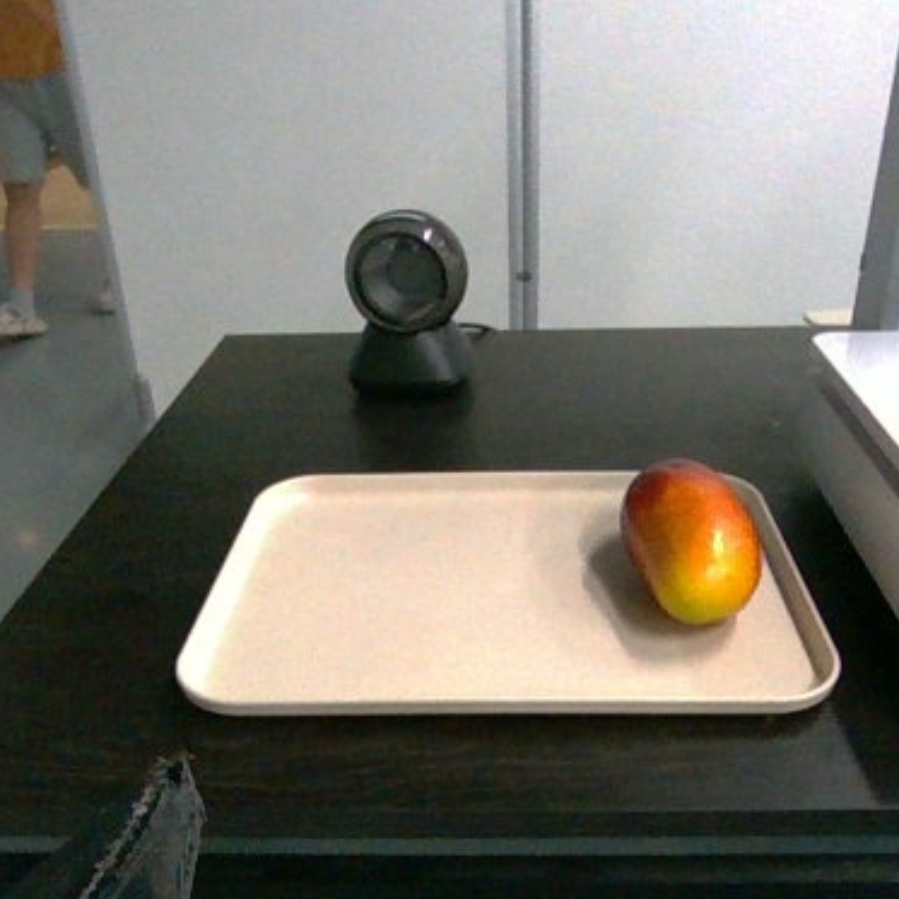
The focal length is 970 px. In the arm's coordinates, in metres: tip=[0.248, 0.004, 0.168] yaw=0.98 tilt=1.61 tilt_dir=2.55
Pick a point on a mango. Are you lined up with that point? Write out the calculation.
Mango: at (690, 543)
Going straight down, the gripper lands: below the image
Gap right in the image ~ 0.081 m
Gap up in the image ~ 0.326 m
Image right, in the arm's axes = (cos(yaw), sin(yaw)) = (cos(0.98), sin(0.98)) = (0.557, 0.830)
Image up, in the arm's axes = (-sin(yaw), cos(yaw)) = (-0.830, 0.557)
Move = gap right * image right + gap up * image up = 0.081 * (0.557, 0.830) + 0.326 * (-0.830, 0.557) = (-0.225, 0.249) m
Target = tip + move = (0.248, 0.004) + (-0.225, 0.249) = (0.023, 0.253) m
Length of the move = sqrt((-0.225)**2 + 0.249**2) = 0.336 m
Lined up (within 0.02 m)? 0.336 >= 0.02, so no
